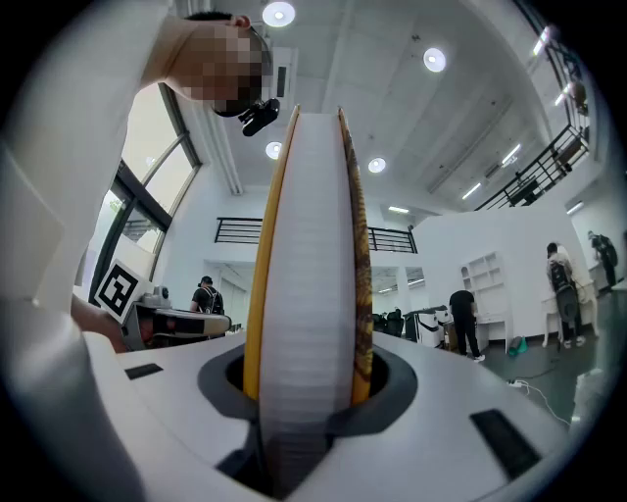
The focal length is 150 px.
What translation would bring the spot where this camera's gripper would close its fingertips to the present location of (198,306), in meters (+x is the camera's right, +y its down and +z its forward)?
(-1.761, 0.791, 1.805)

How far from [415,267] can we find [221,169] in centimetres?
615.9

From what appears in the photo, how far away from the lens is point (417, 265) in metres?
3.94

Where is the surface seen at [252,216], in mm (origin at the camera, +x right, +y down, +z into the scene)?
(-1661, -1022, 3934)

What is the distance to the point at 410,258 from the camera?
4008mm

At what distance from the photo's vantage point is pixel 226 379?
2.67 inches

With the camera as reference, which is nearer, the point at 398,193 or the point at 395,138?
the point at 395,138

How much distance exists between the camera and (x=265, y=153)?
4.03 m

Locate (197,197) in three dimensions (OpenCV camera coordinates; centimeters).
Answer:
(-246.9, -119.3, 263.3)

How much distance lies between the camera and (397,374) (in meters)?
0.07

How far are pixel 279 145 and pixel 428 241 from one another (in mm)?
4849

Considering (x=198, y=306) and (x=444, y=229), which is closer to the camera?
(x=198, y=306)

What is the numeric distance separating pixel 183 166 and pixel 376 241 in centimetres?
558.4

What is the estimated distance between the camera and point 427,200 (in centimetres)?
536.3

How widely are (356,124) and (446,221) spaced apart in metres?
3.63

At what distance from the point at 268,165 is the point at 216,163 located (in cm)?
184.6

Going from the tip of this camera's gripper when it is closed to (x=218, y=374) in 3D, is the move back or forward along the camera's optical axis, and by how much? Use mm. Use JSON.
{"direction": "back", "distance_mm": 37}

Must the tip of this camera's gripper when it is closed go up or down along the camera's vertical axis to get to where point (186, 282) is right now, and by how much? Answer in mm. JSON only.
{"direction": "down", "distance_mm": 568}

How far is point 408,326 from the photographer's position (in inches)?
109.19

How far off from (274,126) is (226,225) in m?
3.03

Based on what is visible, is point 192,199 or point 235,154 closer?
point 192,199

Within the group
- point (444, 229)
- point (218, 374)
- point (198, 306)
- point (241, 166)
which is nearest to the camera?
point (218, 374)

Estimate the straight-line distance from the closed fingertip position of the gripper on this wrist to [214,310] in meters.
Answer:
2.65

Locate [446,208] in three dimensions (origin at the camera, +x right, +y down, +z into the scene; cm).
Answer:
(647.1, -212.2, 548.4)

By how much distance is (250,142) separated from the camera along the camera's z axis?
11.865ft

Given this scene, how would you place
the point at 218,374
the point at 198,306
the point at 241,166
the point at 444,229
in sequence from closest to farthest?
the point at 218,374
the point at 198,306
the point at 444,229
the point at 241,166

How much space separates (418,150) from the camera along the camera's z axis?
3899mm
